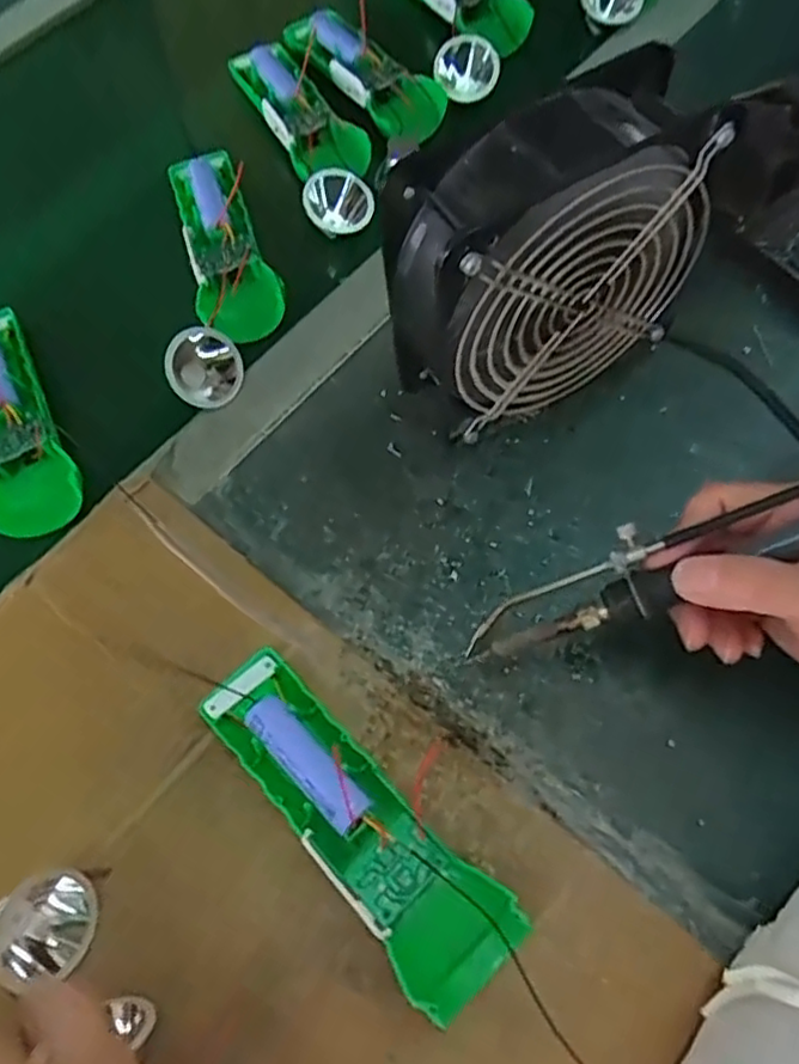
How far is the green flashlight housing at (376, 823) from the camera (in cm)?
31.6
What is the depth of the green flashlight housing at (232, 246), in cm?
47.5
